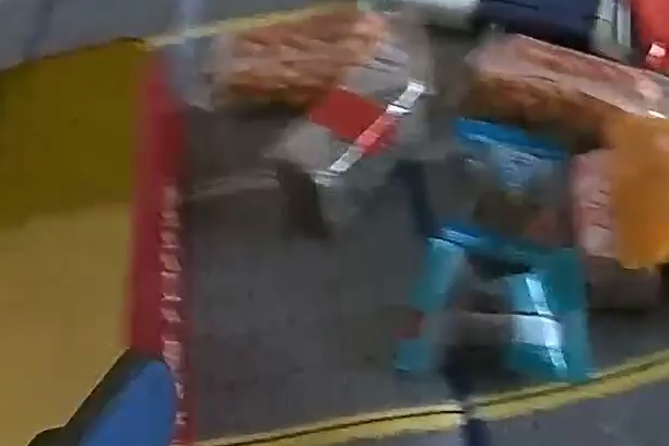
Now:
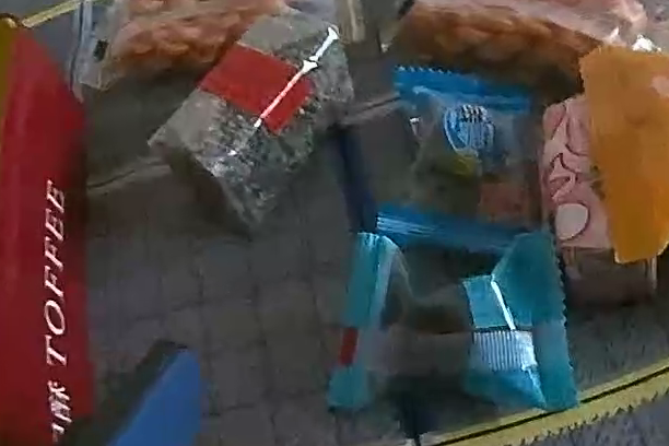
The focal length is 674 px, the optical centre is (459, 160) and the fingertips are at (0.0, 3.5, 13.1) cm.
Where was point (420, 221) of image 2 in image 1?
[475, 234]
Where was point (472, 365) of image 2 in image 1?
[513, 341]
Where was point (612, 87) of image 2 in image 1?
[629, 144]
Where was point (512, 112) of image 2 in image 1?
[552, 160]
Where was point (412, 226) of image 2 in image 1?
[469, 237]
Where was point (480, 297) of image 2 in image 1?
[520, 290]
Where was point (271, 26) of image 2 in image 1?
[364, 76]
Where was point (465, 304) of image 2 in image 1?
[508, 294]
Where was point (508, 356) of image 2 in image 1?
[540, 336]
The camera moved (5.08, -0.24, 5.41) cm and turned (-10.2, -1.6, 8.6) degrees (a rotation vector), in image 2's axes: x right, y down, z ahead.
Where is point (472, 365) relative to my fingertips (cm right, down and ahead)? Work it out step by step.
Same point in image 1: (513, 341)
Lens distortion: too large to triangulate
Depth by eye ~ 14.7 cm
Right of the camera = (x - centre x) * depth / focal length = (472 - 459) * 14.7 / 674 = 0.3 cm
Down from the camera = (y - centre y) * depth / focal length = (365 - 160) * 14.7 / 674 = 4.5 cm
Offset = (right, down, depth) - fingertips = (0.3, 4.5, 14.7) - (0.0, 3.5, 13.1) = (0.3, 1.0, 1.6) cm
Would the fingertips close on that exact spot? maybe
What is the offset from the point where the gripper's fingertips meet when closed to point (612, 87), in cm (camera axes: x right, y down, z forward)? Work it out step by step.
Same point in image 1: (629, 144)
Lens distortion: too large to triangulate
Depth by eye ~ 16.8 cm
Right of the camera = (x - centre x) * depth / focal length = (612 - 459) * 16.8 / 674 = 3.8 cm
Down from the camera = (y - centre y) * depth / focal length = (87 - 160) * 16.8 / 674 = -1.8 cm
Offset = (right, down, depth) - fingertips = (3.8, -1.8, 16.8) - (0.0, 3.5, 13.1) = (3.8, -5.3, 3.7) cm
Would the fingertips close on that exact spot? no
